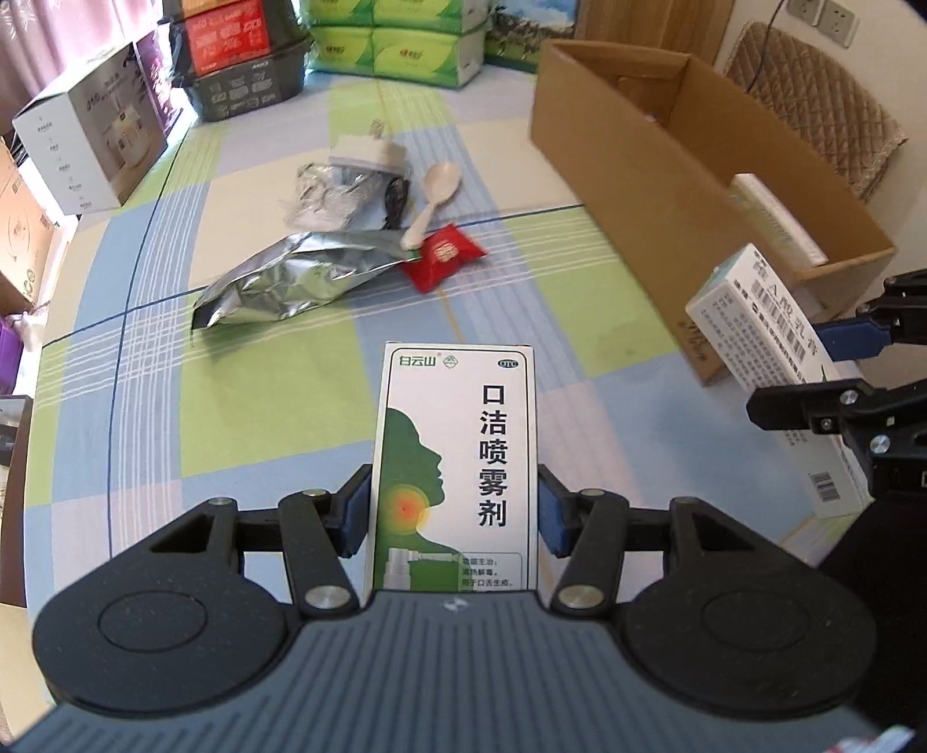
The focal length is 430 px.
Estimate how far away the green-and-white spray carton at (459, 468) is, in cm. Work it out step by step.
Actual size ≈ 5.3 cm
Edge pixels: (373, 467), (537, 470)
Size in the image = √((537 - 373)² + (470 - 467)²) = 164 px
Depth = focal length × actual size / size in the image = 430 × 5.3 / 164 = 13.9 cm
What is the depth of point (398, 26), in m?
0.438
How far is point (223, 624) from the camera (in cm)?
4.9
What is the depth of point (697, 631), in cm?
4.6
